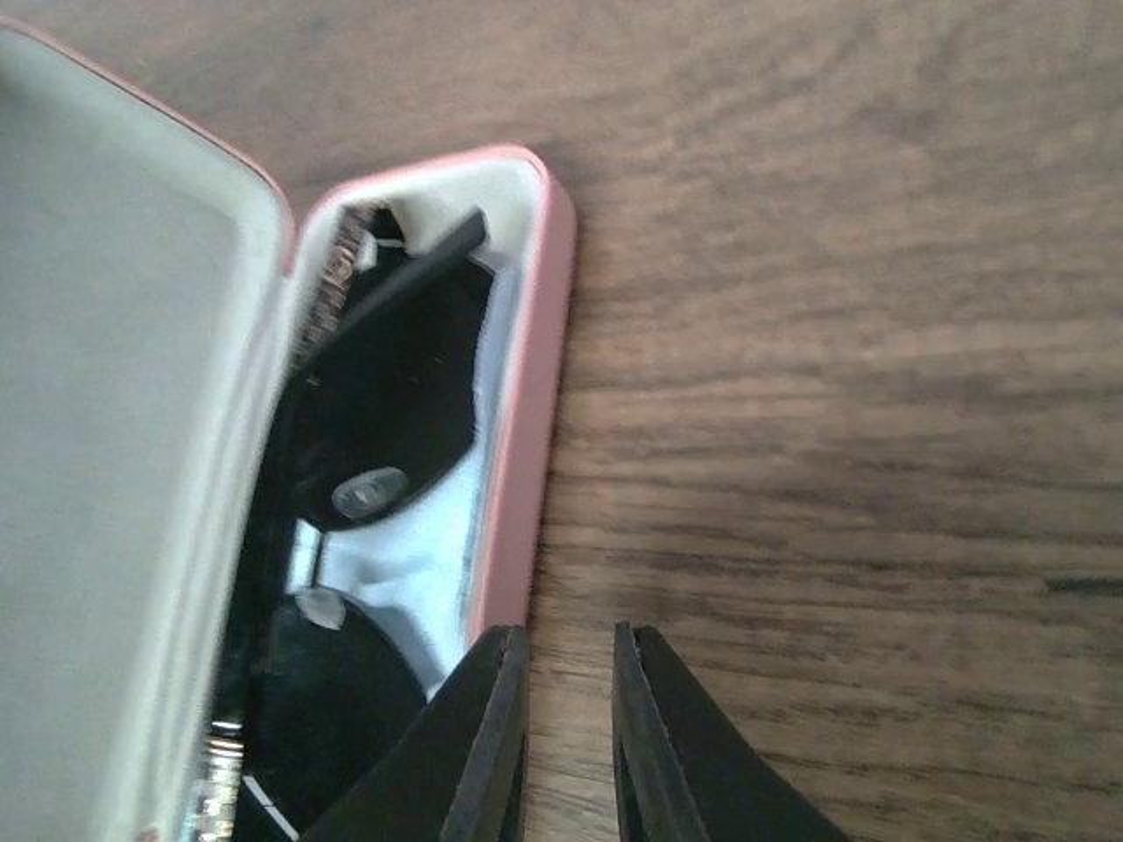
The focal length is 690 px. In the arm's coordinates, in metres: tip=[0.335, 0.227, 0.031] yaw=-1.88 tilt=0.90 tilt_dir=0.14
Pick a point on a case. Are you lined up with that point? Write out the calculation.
Case: pixel (158, 264)
Spot straight below the gripper: (628, 669)
Error right in the picture ≈ -0.085 m
Error up in the picture ≈ 0.079 m
Picture right, in the arm's axes = (cos(yaw), sin(yaw)) = (cos(-1.88), sin(-1.88)) = (-0.304, -0.953)
Picture up, in the arm's axes = (-sin(yaw), cos(yaw)) = (0.953, -0.304)
Move = error right × picture right + error up × picture up = -0.085 × (-0.304, -0.953) + 0.079 × (0.953, -0.304) = (0.101, 0.057) m
Target = tip + move = (0.335, 0.227) + (0.101, 0.057) = (0.436, 0.284) m
Length of the move = √(0.101² + 0.057²) = 0.116 m
Lined up (within 0.02 m)? 0.116 ≥ 0.02, so no
